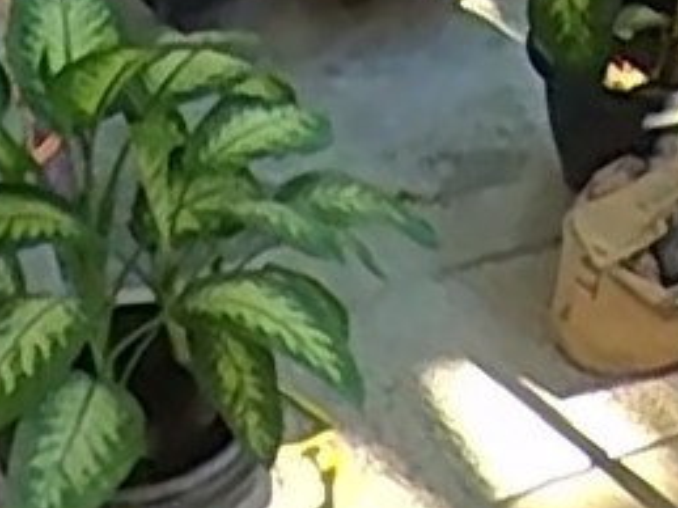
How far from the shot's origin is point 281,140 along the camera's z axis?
175.8 centimetres

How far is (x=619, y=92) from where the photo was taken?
7.944ft

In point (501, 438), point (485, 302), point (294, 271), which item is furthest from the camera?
point (485, 302)

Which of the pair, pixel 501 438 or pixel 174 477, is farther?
pixel 501 438

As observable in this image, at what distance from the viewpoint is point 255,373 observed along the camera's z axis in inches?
67.48

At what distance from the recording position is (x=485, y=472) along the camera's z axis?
7.115 ft

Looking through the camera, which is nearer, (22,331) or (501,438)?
(22,331)

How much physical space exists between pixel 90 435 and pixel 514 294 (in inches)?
39.48

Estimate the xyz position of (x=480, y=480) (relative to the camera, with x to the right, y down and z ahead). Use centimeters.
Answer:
(18.1, 29.1, 216.3)

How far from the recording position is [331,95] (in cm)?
296.5

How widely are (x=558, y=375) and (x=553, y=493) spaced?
270 millimetres

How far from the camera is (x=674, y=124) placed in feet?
7.729

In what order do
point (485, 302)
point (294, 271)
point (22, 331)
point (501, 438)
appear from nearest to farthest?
point (22, 331) < point (294, 271) < point (501, 438) < point (485, 302)

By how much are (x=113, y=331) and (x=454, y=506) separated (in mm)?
509

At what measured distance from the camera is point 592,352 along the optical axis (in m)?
2.335

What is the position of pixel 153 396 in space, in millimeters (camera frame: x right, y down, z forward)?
(-205, 158, 1890)

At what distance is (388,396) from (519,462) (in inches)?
8.52

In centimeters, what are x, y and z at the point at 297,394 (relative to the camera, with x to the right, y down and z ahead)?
(-5.4, 18.3, 221.5)

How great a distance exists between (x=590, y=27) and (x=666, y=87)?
16.8cm

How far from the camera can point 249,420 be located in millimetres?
1708

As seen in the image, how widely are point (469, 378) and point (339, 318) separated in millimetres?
575

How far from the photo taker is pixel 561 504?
211.3cm

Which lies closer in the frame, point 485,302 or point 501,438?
point 501,438
